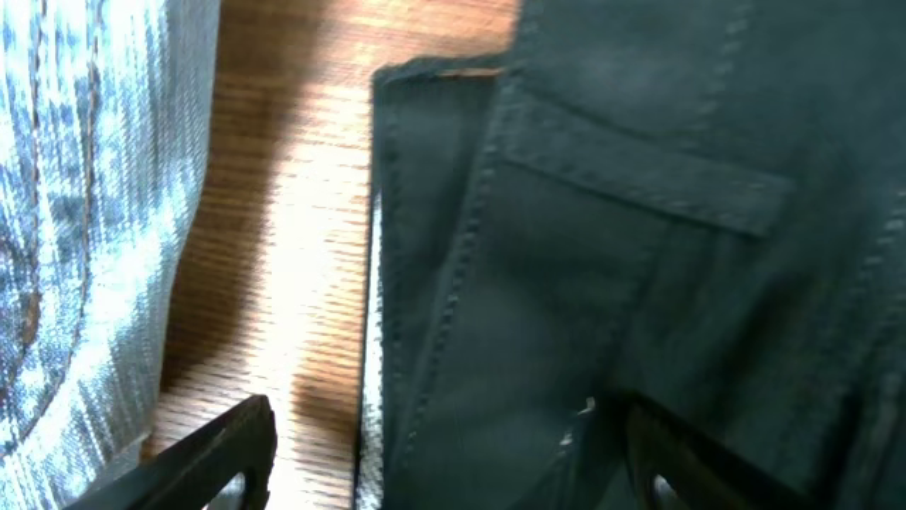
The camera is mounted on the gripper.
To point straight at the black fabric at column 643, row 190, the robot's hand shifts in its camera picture up.
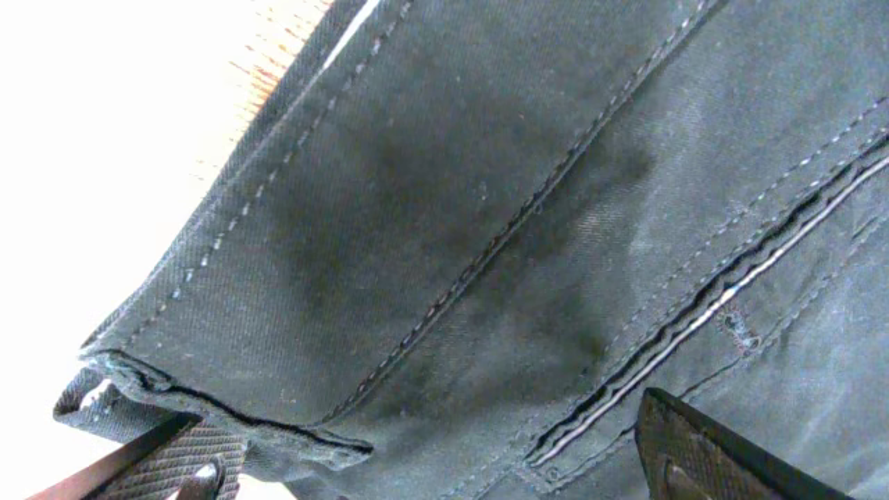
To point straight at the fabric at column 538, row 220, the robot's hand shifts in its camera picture up.
